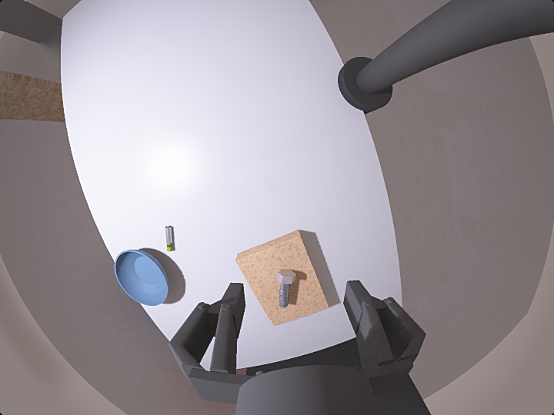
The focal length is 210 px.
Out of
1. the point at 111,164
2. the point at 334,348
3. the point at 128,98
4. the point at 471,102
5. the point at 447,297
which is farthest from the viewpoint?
the point at 447,297

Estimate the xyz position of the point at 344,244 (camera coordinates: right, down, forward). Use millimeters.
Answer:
(113, 63, 346)

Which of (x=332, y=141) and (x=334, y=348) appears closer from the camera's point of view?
(x=332, y=141)

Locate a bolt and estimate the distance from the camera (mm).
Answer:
[285,286], 308 mm

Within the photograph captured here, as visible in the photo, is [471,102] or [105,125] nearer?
[105,125]

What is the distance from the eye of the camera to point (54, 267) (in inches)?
50.00

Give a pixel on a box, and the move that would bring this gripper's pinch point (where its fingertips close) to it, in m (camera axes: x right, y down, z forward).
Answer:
(266, 285), offset (-0.030, 0.062, 0.184)

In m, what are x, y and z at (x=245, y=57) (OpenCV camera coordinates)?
(-0.048, -0.231, 0.271)

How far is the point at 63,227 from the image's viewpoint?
3.864 ft

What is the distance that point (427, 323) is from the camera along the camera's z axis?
1517mm

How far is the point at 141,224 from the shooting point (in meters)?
0.33

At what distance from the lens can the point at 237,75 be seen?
0.912 feet

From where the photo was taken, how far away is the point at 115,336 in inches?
57.41

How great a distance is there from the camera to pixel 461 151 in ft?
3.75

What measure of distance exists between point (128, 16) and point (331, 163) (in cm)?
49.8

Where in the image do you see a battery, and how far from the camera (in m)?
(168, 238), 0.323 m

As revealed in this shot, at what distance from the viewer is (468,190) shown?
1.22 meters

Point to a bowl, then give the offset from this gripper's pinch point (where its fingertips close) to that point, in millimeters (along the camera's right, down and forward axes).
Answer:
(141, 277), offset (-277, 74, 204)

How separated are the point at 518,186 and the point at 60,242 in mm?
4574

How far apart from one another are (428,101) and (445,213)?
0.81 meters

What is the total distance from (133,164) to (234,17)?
0.30 metres
